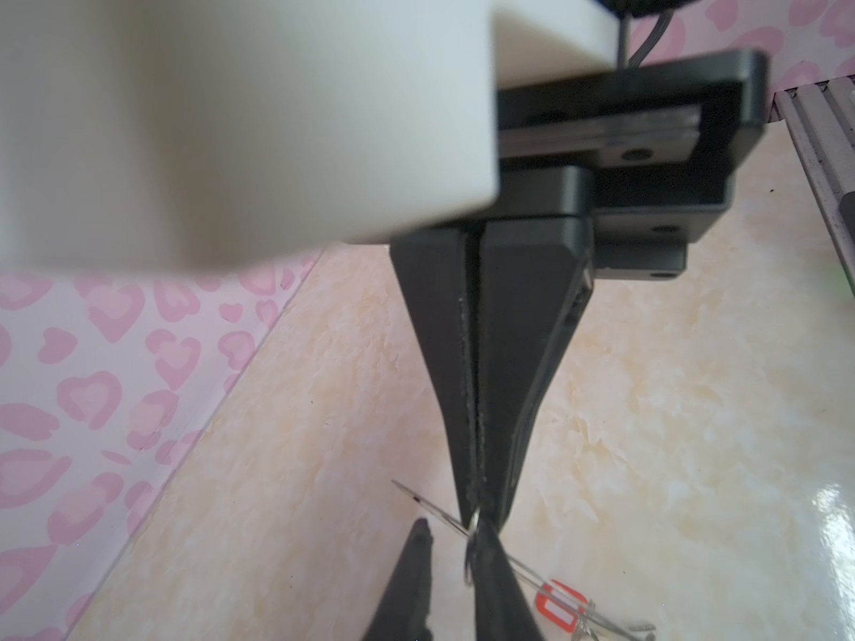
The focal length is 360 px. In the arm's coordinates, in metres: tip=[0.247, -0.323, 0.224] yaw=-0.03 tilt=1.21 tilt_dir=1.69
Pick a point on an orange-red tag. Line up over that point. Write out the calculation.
Orange-red tag: at (549, 608)
Going straight down, the gripper lands at: (562, 603)
Error right in the picture: about -0.011 m
Error up in the picture: about -0.002 m
Picture right, in the arm's axes = (cos(yaw), sin(yaw)) = (cos(-0.03), sin(-0.03)) = (1.000, -0.030)
Picture up, in the arm's axes = (-sin(yaw), cos(yaw)) = (0.030, 1.000)
Move = error right * picture right + error up * picture up = -0.011 * (1.000, -0.030) + (-0.002) * (0.030, 1.000) = (-0.011, -0.002) m
Target = tip + move = (0.247, -0.323) + (-0.011, -0.002) = (0.236, -0.325) m
Length of the move = sqrt((-0.011)^2 + (-0.002)^2) = 0.011 m
Lined up before moving (within 0.02 m)? 0.011 < 0.02, so yes
